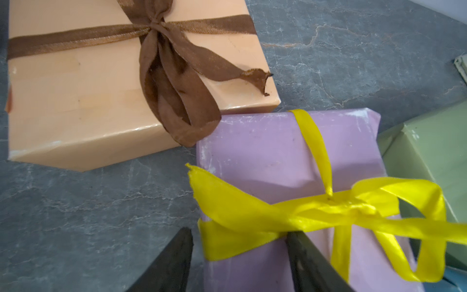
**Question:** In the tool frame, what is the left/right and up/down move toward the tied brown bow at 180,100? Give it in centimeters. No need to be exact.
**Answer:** 3 centimeters left, 6 centimeters up

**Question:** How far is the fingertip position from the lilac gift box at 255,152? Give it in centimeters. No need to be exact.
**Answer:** 5 centimeters

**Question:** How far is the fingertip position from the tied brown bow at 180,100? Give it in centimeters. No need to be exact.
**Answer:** 8 centimeters

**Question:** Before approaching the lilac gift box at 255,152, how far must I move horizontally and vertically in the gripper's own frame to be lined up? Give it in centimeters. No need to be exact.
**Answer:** 1 centimeter right, then 4 centimeters up

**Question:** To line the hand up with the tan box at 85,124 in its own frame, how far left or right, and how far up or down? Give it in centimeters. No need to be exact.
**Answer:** 9 centimeters left, 5 centimeters up

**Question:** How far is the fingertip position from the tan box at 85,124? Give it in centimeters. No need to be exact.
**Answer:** 11 centimeters

